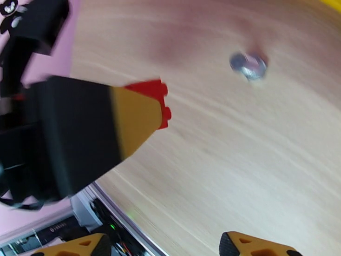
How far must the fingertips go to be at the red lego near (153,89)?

About 4.6 inches

